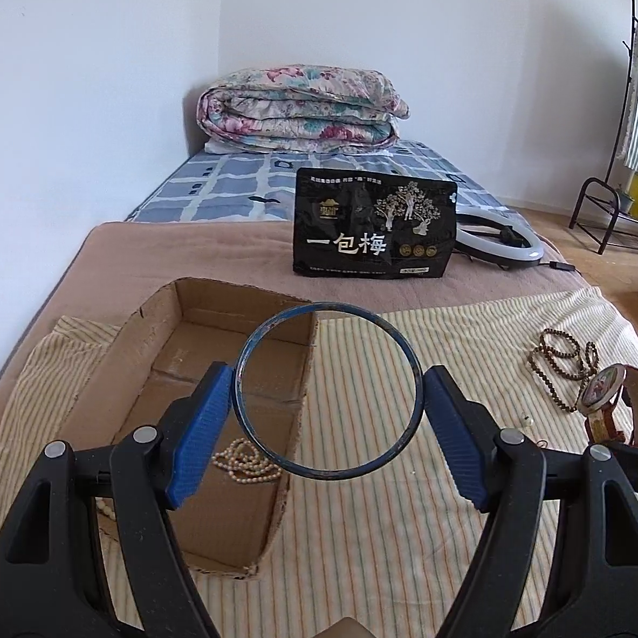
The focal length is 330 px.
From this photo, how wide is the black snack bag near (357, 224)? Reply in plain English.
I'd put it at 147 mm.
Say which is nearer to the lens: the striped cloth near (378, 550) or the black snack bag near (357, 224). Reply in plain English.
I'd say the striped cloth.
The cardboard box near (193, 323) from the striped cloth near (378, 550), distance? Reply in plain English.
The distance is about 300 mm.
